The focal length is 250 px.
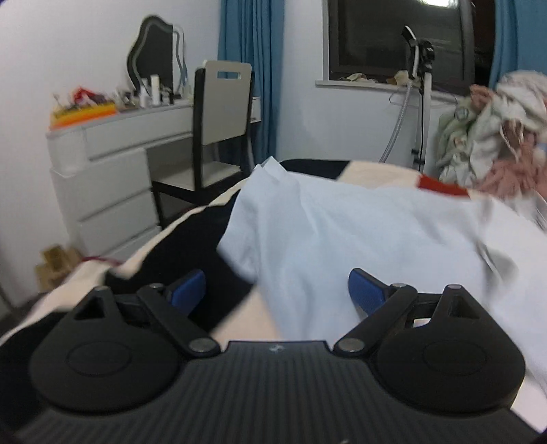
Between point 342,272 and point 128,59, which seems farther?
point 128,59

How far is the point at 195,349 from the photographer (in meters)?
0.06

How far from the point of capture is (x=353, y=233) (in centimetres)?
22.0

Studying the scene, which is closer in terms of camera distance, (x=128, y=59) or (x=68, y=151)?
(x=68, y=151)

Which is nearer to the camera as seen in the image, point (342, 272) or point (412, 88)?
point (342, 272)

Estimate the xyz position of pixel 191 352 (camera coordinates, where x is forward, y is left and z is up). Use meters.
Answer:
(0.054, 0.022, -0.036)

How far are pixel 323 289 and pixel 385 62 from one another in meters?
1.55

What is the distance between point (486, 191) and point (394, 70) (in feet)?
3.06

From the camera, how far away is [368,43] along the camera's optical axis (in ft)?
4.04

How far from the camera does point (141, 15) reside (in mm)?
903

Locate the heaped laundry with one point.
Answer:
(496, 130)

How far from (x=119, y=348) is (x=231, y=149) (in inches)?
67.34

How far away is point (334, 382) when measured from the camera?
0.04m

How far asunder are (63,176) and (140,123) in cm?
36.3

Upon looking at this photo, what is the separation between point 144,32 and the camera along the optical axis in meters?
0.94

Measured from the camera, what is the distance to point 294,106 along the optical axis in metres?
1.54

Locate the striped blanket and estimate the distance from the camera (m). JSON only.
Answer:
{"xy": [191, 239], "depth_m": 0.202}

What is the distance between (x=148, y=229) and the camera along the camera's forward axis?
982 mm

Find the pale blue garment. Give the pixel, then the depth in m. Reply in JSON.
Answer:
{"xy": [342, 232], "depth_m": 0.218}

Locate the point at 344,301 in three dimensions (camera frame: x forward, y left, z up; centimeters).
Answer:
(15.3, -4.3, -5.8)
